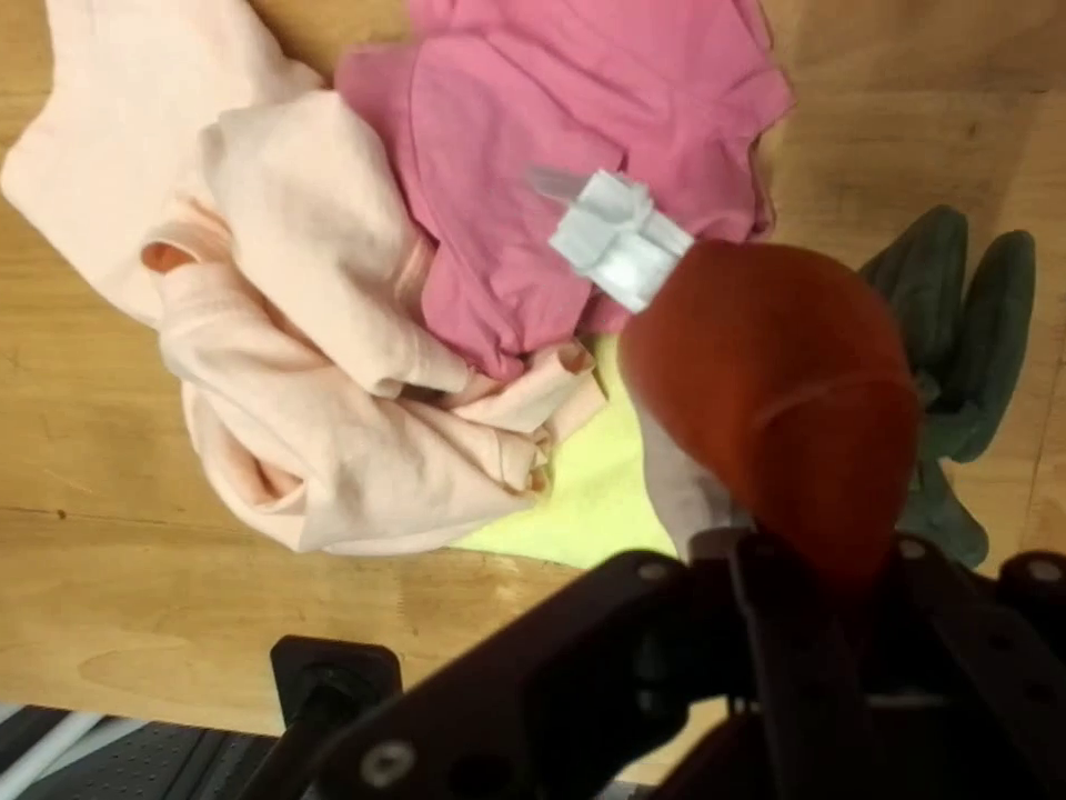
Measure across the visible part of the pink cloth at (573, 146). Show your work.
True size ≈ 14.9 cm
Edge pixels: (410, 208), (777, 71)
Size in pixels = √((777 - 410)² + (208 - 71)²) = 392 px
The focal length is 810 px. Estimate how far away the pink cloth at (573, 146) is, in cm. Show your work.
Depth = focal length × true size / size in pixels = 810 × 14.9 / 392 = 30.8 cm
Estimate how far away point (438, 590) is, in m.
0.448
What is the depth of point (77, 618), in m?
0.501
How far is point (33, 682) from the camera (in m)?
0.529
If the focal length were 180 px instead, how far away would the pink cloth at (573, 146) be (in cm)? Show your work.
Depth = focal length × true size / size in pixels = 180 × 14.9 / 392 = 6.8 cm
